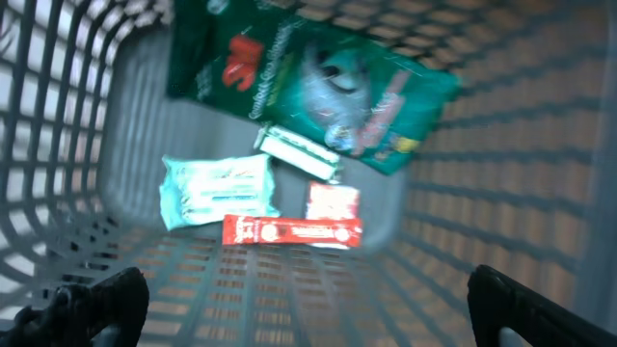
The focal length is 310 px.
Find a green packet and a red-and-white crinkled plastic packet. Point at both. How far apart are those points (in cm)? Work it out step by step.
Green packet: pixel (281, 68), depth ≈ 34.6 cm
Red-and-white crinkled plastic packet: pixel (247, 229), depth ≈ 35.4 cm
Offset across the image ≈ 18.4 cm
Depth offset = 35.4 - 34.6 = 0.8 cm
Straight-line distance = √(offset across the image² + depth offset²) = √(18.4² + 0.8²) = 18.4 cm
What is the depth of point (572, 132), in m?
0.20
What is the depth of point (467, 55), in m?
0.28
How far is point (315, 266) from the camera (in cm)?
32.8
